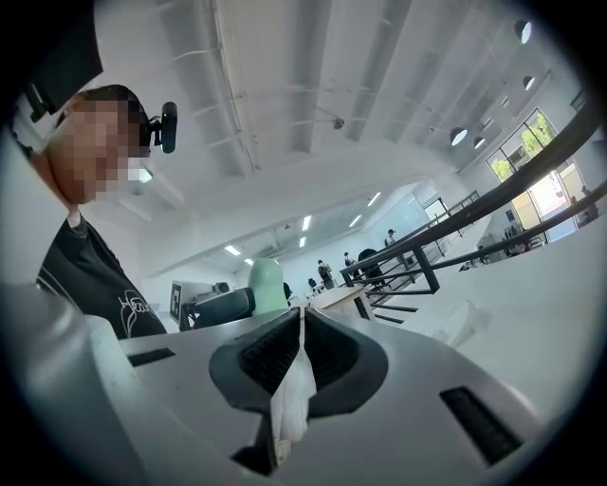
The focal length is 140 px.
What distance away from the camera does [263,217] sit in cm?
240.8

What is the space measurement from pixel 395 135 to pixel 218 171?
4746 mm

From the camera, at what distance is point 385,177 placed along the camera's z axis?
292.5cm

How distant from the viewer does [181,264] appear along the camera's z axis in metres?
2.15

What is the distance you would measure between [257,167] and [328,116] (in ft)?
5.56

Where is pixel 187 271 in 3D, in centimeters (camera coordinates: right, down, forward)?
(-347.9, 90.3, 354.3)

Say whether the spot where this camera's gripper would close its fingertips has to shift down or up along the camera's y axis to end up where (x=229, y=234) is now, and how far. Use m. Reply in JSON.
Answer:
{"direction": "up", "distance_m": 0.170}

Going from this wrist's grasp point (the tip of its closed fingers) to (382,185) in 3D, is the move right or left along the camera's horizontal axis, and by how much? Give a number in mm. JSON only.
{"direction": "right", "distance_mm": 1787}

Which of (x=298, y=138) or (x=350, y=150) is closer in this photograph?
(x=298, y=138)

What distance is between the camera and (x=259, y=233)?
98.13 inches

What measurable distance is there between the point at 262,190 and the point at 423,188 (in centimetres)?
663.2

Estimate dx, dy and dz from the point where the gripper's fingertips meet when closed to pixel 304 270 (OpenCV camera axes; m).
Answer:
(0.062, 1.090, 5.594)

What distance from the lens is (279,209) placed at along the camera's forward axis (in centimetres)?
247.6

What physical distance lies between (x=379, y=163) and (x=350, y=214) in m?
2.62

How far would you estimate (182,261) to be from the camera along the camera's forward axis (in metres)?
2.09

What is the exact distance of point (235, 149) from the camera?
198.4cm

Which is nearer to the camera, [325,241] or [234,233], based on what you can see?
[234,233]

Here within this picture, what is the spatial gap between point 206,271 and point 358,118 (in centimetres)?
600.7

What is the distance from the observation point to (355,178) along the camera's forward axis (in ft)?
9.23

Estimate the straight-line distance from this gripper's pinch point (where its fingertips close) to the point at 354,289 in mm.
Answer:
1650

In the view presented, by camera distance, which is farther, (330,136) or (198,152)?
(330,136)

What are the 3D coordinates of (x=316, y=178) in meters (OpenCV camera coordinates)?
(0.255, -1.257, 2.711)

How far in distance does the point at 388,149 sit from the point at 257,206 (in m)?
3.79

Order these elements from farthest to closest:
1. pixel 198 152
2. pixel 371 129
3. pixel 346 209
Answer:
pixel 346 209, pixel 371 129, pixel 198 152

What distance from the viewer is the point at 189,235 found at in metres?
2.18

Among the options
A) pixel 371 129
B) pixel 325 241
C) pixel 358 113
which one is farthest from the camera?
pixel 325 241

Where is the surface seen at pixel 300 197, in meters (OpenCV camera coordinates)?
(-0.062, -0.812, 2.572)
